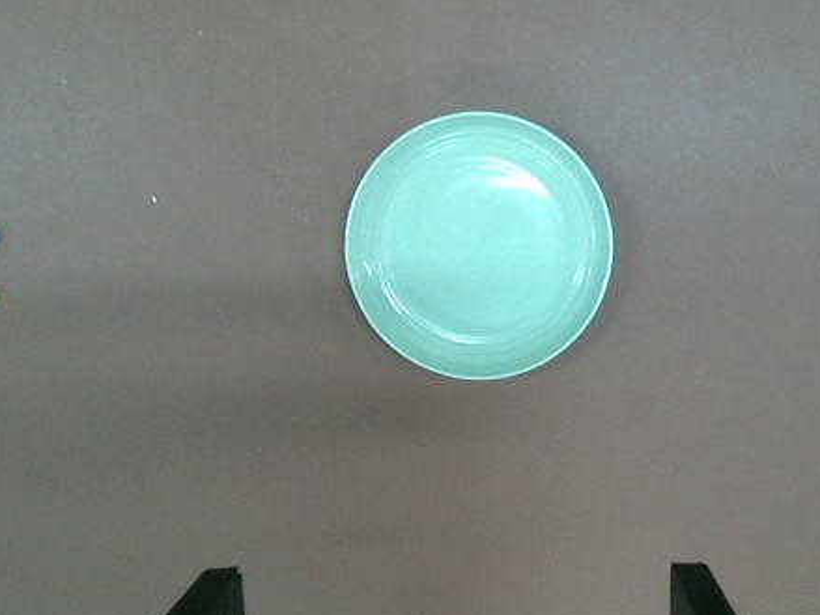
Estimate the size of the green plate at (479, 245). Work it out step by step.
True span ~ 19.8 cm
Opposite edges: (344, 246), (613, 246)
Span in the image = 613 - 344 = 269 px
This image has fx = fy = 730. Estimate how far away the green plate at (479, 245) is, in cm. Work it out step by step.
Distance = focal length * true span / span in the image = 730 * 19.8 / 269 = 53.7 cm
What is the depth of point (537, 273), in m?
0.552
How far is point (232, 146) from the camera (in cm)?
54.7
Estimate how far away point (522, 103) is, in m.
0.535
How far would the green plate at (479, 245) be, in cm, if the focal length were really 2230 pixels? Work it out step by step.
Distance = focal length * true span / span in the image = 2230 * 19.8 / 269 = 164.1 cm
